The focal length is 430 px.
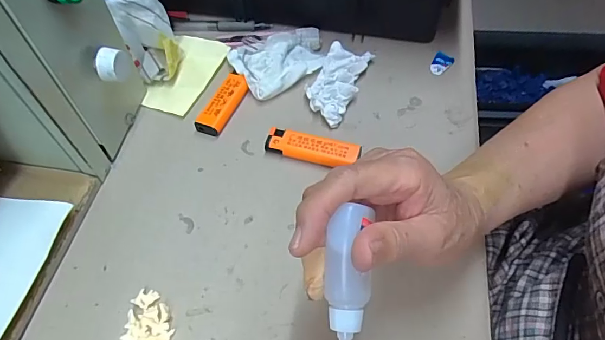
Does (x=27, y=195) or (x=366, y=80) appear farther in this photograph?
(x=366, y=80)

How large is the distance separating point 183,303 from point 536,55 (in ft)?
3.479

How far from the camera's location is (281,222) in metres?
0.334

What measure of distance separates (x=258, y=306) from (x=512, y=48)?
993mm

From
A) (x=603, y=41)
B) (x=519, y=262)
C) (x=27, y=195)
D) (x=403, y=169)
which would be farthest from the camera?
(x=603, y=41)

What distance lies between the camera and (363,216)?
0.703 ft

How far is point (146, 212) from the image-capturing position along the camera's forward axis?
1.124ft

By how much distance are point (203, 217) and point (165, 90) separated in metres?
0.148

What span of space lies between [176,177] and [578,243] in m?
0.360

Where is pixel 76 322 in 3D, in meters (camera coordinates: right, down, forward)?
(-0.155, 0.105, 0.298)

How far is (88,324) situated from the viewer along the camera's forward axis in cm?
29.7

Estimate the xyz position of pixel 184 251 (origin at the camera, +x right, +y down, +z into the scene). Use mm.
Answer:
(-89, 61, 325)

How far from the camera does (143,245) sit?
0.327 meters

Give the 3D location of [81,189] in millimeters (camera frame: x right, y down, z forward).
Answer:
(-173, 15, 342)

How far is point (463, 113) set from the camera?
0.388 meters

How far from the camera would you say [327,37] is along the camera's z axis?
468 millimetres

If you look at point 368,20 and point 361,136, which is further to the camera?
point 368,20

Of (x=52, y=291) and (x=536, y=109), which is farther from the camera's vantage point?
(x=536, y=109)

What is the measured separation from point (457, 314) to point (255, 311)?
13.8cm

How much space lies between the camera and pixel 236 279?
12.23 inches

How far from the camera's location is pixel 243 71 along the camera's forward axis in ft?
1.342

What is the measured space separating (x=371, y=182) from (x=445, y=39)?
292mm

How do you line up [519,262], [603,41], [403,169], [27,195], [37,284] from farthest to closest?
[603,41], [519,262], [27,195], [37,284], [403,169]
